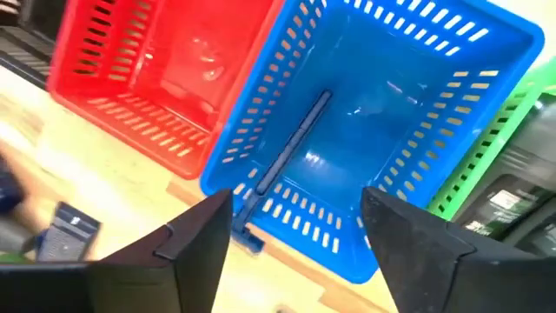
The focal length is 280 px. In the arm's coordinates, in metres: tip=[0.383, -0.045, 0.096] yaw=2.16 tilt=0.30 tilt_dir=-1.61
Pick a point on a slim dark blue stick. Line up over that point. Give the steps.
Slim dark blue stick: pixel (292, 146)
Going straight down, the gripper lands at: (326, 158)
Gap right in the image ≈ -0.018 m
Gap up in the image ≈ 0.012 m
Image right, in the arm's axes = (cos(yaw), sin(yaw)) = (cos(2.16), sin(2.16)) = (-0.556, 0.831)
Image up, in the arm's axes = (-sin(yaw), cos(yaw)) = (-0.831, -0.556)
Move = gap right · image right + gap up · image up = -0.018 · (-0.556, 0.831) + 0.012 · (-0.831, -0.556) = (0.000, -0.022) m
Target = tip + move = (0.383, -0.045) + (0.000, -0.022) = (0.383, -0.067) m
Distance to move = √(0.000² + (-0.022)²) = 0.022 m
Lined up to begin with (within 0.02 m)? 0.022 ≥ 0.02, so no
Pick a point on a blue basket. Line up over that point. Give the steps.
Blue basket: pixel (452, 103)
Going straight down, the gripper lands at: (326, 158)
Gap right in the image ≈ 0.073 m
Gap up in the image ≈ 0.039 m
Image right, in the arm's axes = (cos(yaw), sin(yaw)) = (cos(2.16), sin(2.16)) = (-0.556, 0.831)
Image up, in the arm's axes = (-sin(yaw), cos(yaw)) = (-0.831, -0.556)
Move = gap right · image right + gap up · image up = 0.073 · (-0.556, 0.831) + 0.039 · (-0.831, -0.556) = (-0.073, 0.039) m
Target = tip + move = (0.383, -0.045) + (-0.073, 0.039) = (0.310, -0.006) m
Distance to move = √((-0.073)² + 0.039²) = 0.083 m
Lined up to begin with (within 0.02 m)? 0.083 ≥ 0.02, so no
